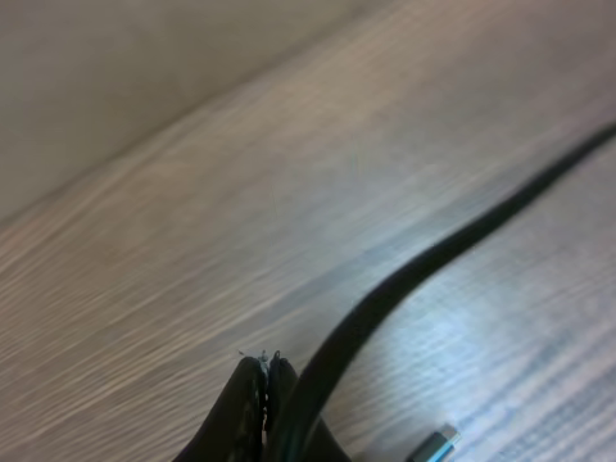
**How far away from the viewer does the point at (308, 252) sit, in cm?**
27.0 centimetres

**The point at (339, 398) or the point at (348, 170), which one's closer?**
The point at (339, 398)

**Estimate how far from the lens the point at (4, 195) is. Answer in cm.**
29.3 centimetres

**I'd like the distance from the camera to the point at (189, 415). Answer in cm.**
24.9 centimetres

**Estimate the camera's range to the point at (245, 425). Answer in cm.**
6.4 centimetres

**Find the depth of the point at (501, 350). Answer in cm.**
23.7 centimetres

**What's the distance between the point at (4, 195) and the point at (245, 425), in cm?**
32.2 centimetres

